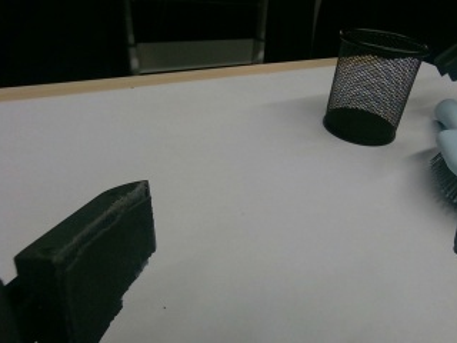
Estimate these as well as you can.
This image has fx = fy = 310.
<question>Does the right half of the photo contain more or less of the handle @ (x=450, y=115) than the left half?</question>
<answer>More</answer>
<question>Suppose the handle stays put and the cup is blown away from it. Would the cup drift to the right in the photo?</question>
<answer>No</answer>
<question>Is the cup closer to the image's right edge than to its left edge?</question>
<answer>Yes</answer>
